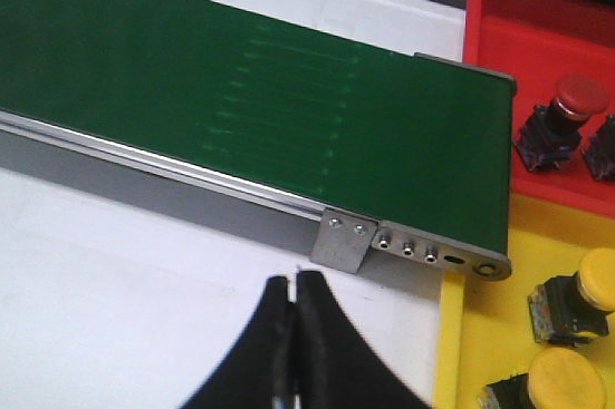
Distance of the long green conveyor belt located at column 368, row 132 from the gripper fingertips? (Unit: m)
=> 0.261 m from the fingertips.
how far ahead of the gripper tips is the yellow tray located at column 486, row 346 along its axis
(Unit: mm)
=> 196 mm forward.
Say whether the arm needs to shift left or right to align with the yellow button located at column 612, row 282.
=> Right, that's it.
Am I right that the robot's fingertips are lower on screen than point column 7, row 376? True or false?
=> False.
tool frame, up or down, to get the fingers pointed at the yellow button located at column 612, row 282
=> Go down.
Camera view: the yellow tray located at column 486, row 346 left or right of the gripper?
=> It's right for the yellow tray located at column 486, row 346.
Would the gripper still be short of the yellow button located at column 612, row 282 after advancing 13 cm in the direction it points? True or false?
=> true
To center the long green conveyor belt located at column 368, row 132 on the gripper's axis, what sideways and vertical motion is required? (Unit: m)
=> Go 0.051 m right and 0.036 m down.
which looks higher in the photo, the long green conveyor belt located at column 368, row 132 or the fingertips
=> The long green conveyor belt located at column 368, row 132 is higher in the photo.
